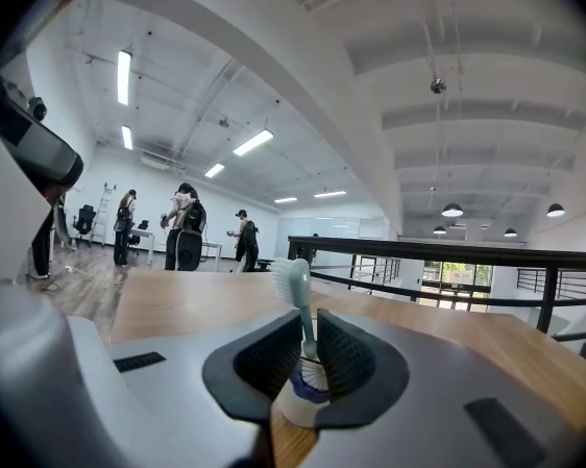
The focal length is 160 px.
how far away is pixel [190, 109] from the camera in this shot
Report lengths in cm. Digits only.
281
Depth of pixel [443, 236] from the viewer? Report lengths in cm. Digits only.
524
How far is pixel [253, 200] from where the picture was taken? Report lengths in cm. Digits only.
712
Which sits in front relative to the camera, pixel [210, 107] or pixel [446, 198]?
pixel [210, 107]
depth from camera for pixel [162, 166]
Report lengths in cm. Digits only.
450
